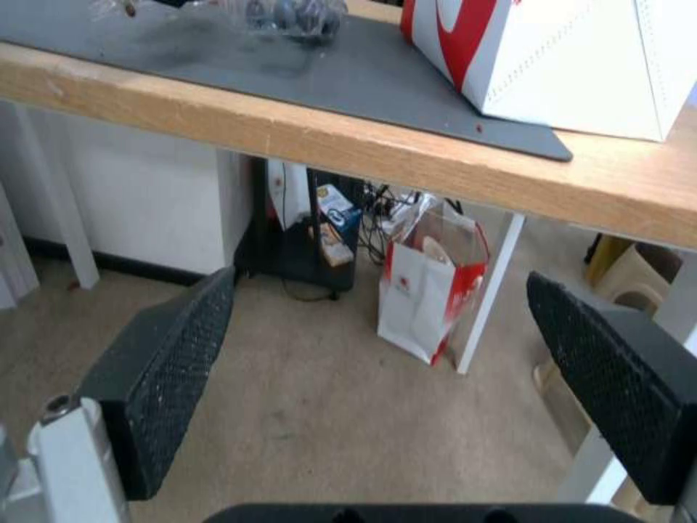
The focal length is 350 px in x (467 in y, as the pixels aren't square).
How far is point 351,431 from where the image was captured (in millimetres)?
1001

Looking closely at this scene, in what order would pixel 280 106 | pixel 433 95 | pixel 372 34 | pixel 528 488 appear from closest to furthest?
pixel 280 106 < pixel 433 95 < pixel 372 34 < pixel 528 488

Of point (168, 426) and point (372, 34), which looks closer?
point (168, 426)

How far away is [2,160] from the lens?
1.078 metres

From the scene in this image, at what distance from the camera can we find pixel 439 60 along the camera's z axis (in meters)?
0.387

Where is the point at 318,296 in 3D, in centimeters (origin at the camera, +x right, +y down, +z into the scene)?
(-11.2, 8.3, 129.5)

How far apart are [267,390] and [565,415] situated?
37.52 inches

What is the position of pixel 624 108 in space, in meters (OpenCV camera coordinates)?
(0.256, -0.111, 0.323)

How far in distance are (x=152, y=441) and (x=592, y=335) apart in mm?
104

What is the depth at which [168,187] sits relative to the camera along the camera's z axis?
107.0cm

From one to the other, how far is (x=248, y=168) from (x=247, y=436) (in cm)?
69.1

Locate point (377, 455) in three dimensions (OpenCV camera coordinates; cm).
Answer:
(8.0, 39.1, 96.8)

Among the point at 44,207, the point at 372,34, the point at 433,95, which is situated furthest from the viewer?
the point at 44,207

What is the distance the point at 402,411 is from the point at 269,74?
909mm

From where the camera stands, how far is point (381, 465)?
3.124ft

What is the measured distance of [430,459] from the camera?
977 mm

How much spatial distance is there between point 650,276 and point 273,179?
110.8cm

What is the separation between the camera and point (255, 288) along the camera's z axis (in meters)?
1.272

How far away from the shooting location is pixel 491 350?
1250 mm

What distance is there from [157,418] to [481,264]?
1.072 metres

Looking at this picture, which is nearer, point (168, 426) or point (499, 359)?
point (168, 426)

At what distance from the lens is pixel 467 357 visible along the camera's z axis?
1.124 m

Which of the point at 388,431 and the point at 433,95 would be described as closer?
the point at 433,95
